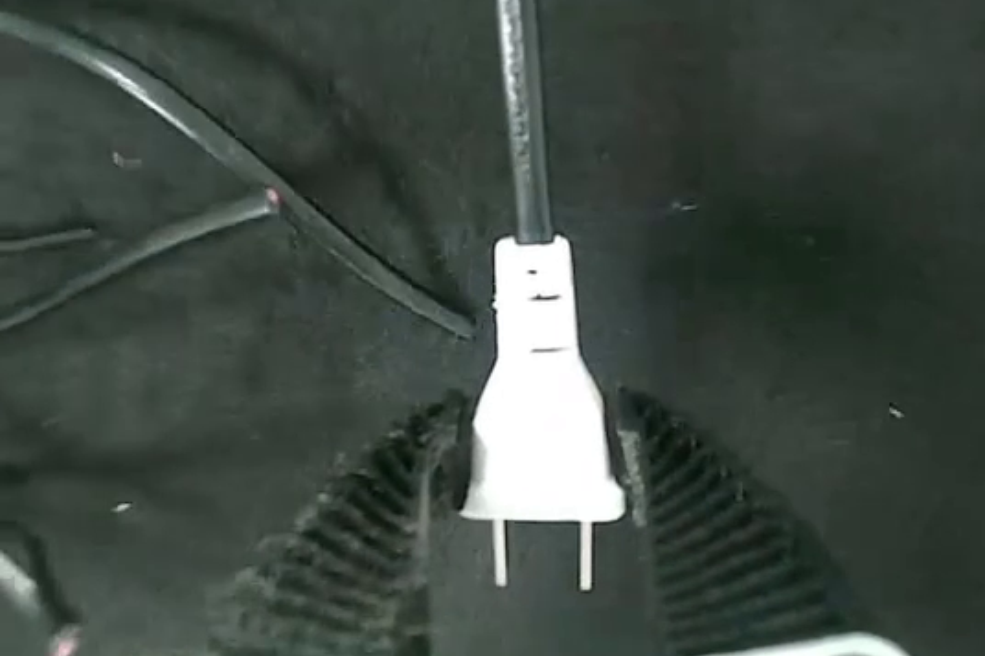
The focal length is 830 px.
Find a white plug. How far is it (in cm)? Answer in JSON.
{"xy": [541, 438], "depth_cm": 12.6}
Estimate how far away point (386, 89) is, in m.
0.157
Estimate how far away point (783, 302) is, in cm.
17.3
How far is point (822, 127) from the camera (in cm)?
16.4
